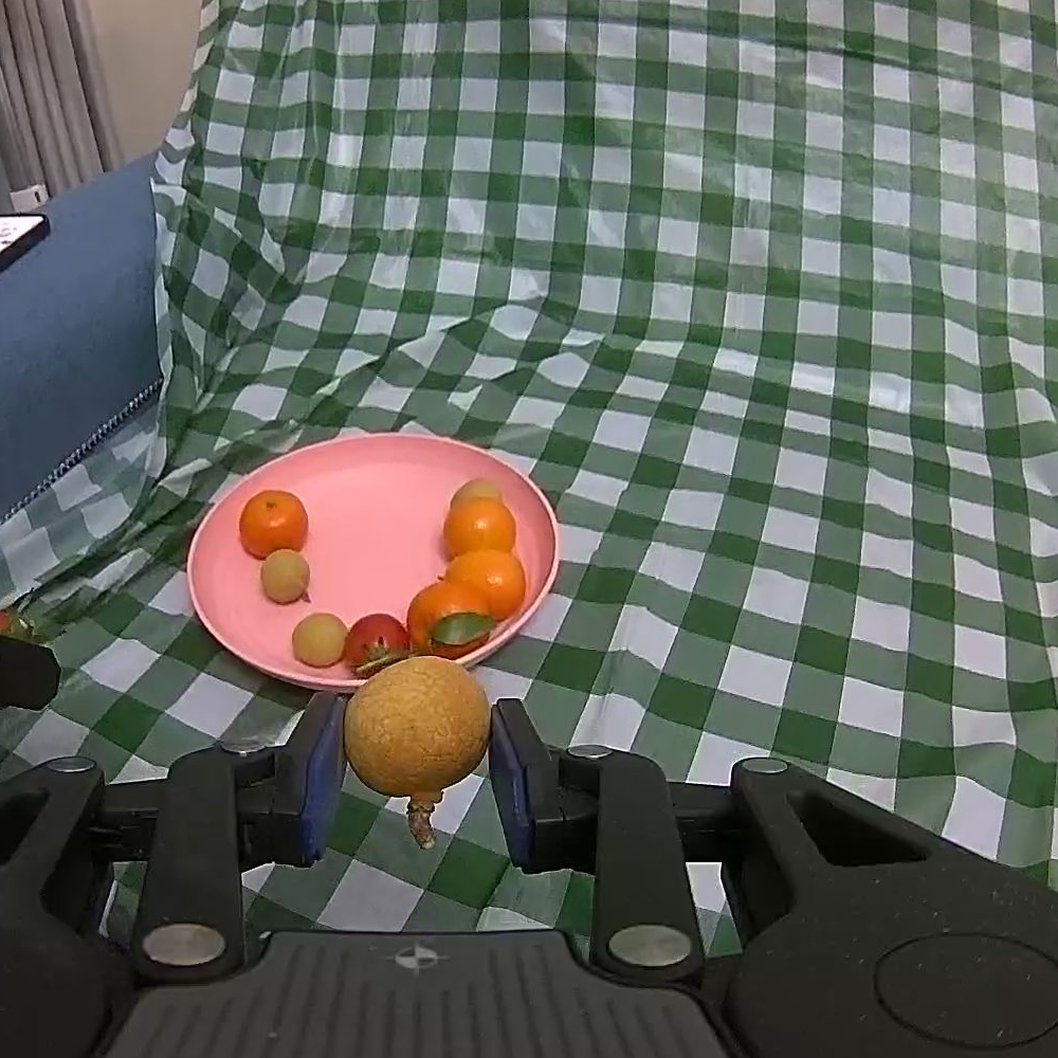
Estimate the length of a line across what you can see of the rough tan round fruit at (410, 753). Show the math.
Physical size: about 2.5 cm
Edges: (372, 789), (481, 688)
Size in the image = sqrt((481 - 372)^2 + (789 - 688)^2) = 149 px
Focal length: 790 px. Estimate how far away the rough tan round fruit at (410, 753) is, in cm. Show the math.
Depth = focal length * physical size / size in the image = 790 * 2.5 / 149 = 13.3 cm
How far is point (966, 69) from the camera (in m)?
0.46
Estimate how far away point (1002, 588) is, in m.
0.37
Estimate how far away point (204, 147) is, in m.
0.62
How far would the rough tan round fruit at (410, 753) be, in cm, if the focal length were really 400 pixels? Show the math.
Depth = focal length * physical size / size in the image = 400 * 2.5 / 149 = 6.7 cm
